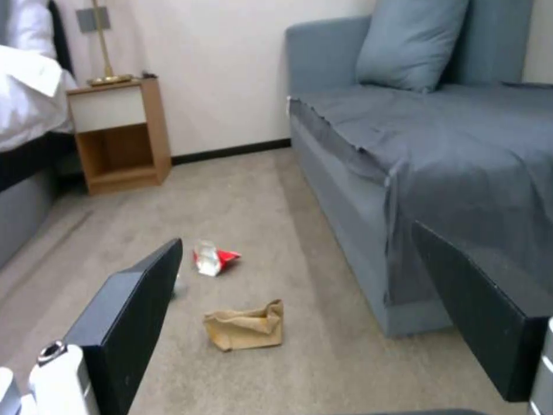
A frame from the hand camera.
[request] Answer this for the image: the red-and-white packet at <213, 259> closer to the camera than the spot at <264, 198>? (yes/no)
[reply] Yes.
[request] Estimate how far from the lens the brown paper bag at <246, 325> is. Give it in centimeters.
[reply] 64.4 cm.
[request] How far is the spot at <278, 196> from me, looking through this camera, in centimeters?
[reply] 134.1 cm.
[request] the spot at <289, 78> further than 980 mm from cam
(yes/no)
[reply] Yes.
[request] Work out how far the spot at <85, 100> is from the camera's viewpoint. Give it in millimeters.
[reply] 1474 mm.
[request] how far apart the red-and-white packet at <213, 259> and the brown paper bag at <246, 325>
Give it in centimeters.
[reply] 29.1 cm.
